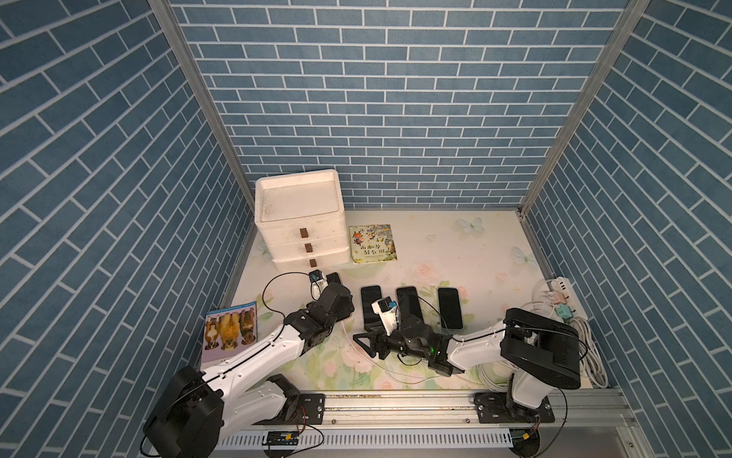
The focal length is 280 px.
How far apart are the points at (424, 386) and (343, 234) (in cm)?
51.7
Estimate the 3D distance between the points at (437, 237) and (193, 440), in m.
0.939
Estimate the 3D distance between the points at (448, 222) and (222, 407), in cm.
98.5
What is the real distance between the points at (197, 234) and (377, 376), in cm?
69.4
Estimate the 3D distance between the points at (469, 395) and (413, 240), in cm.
55.9
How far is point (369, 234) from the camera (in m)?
1.138
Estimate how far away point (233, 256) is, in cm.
108.6
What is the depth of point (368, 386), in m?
0.792
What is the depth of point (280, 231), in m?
0.868
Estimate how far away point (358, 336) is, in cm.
74.8
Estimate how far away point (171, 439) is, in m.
0.405
